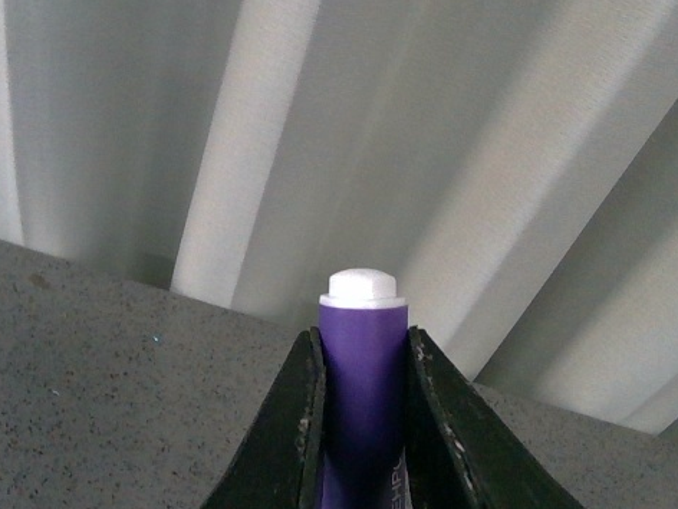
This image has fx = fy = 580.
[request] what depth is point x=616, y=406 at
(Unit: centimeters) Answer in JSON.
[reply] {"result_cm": 45.0}
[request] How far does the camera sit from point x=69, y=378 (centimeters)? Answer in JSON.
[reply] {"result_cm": 31.1}
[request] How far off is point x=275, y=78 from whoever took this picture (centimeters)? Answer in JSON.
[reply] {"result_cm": 29.3}
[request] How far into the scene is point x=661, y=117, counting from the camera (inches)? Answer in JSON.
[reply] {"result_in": 12.5}
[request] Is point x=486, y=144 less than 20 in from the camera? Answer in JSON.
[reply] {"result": true}
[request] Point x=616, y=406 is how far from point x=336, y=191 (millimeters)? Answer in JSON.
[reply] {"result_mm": 276}
